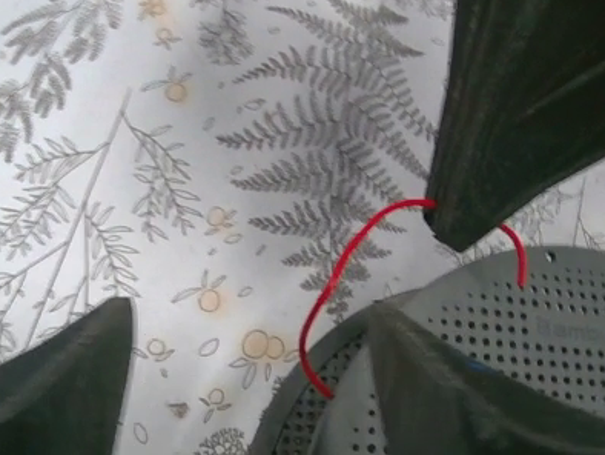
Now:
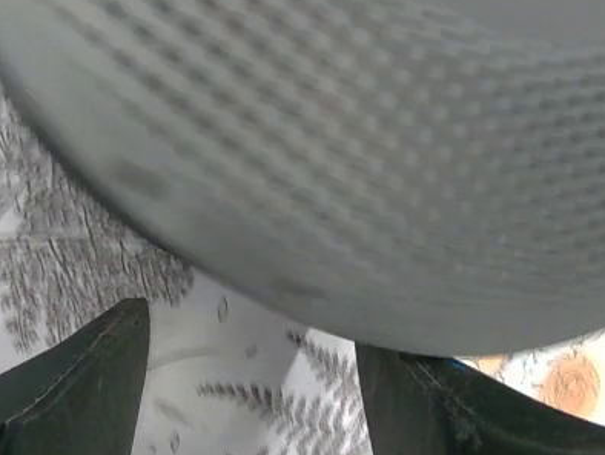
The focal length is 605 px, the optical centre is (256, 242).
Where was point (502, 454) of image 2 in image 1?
on the gripper
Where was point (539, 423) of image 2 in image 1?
on the gripper
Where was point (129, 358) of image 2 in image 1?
on the gripper
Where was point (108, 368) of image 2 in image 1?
on the gripper
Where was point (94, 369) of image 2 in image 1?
on the gripper
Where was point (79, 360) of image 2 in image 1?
on the gripper
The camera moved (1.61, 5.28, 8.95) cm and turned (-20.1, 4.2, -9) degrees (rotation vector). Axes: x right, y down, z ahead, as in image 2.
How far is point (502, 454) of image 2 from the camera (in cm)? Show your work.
In image 1: it moves with the camera, so can't triangulate
Depth by eye ≈ 6.3 cm
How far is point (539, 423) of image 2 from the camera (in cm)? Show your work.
In image 1: it moves with the camera, so can't triangulate
Depth by eye ≈ 7.5 cm
